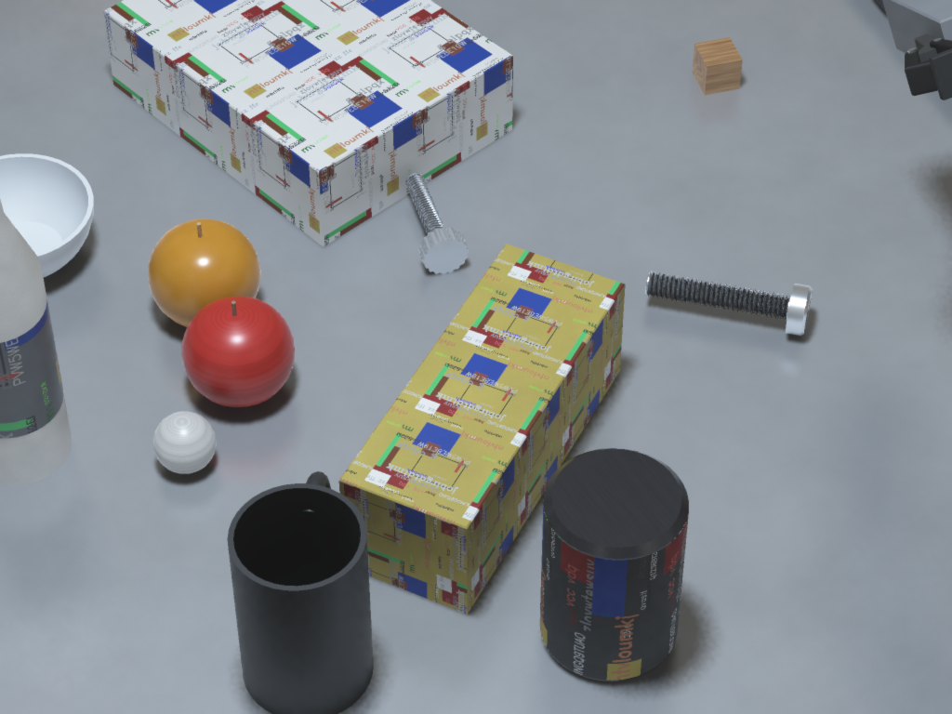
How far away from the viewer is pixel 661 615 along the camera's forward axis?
1.276 meters

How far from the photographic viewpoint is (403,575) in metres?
1.340

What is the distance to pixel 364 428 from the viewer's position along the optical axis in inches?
56.38

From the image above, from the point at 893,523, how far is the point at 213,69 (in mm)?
517

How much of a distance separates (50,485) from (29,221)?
21.8 centimetres

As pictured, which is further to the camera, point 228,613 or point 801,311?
point 801,311

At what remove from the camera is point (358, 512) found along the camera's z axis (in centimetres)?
124.5

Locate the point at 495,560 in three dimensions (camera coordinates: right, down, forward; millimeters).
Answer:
(10, 111, 1351)

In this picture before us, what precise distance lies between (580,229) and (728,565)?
28.1 centimetres

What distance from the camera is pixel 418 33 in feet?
5.192

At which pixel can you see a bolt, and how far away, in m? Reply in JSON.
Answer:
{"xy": [735, 298], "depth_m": 1.479}

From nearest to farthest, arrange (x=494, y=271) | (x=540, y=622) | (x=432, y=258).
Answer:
1. (x=540, y=622)
2. (x=494, y=271)
3. (x=432, y=258)

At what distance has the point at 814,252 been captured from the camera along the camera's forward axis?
1534mm

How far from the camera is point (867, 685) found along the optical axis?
130.5cm

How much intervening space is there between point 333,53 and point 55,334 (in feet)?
0.841

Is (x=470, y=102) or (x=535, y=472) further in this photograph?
(x=470, y=102)

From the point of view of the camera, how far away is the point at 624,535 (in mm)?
1234

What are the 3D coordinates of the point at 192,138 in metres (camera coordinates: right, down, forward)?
(-0.183, -0.141, 1.597)
